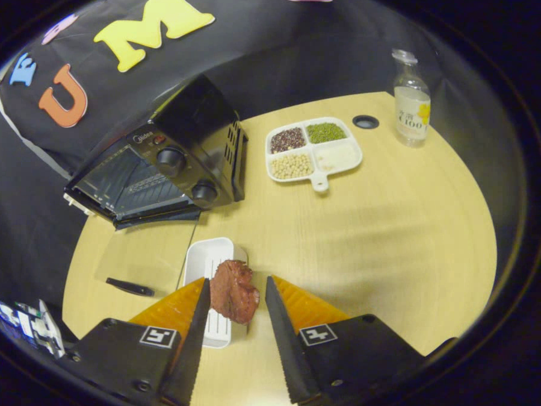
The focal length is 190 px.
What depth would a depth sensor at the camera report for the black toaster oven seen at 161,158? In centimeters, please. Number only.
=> 19.0
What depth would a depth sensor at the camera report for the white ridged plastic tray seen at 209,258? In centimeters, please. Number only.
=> 24.4
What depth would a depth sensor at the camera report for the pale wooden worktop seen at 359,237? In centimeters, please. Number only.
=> 22.3
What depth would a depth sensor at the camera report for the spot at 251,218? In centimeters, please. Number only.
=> 29.1
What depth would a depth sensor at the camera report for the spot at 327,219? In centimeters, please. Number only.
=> 25.1
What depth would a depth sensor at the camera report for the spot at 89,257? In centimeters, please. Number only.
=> 38.0
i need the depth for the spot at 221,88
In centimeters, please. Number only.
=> 45.7
